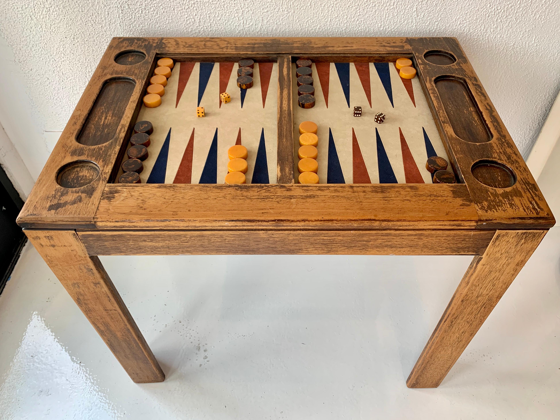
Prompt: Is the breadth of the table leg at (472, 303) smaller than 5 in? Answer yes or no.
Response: yes

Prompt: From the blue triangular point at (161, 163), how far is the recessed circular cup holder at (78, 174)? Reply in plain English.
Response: Straight-line distance, the blue triangular point at (161, 163) to the recessed circular cup holder at (78, 174): 6.3 in.

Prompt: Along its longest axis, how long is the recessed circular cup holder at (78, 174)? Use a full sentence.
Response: The longest side of the recessed circular cup holder at (78, 174) is approximately 3.3 in.

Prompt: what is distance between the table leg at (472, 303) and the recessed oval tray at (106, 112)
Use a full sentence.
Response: The distance separating the table leg at (472, 303) and the recessed oval tray at (106, 112) is roughly 34.5 in.

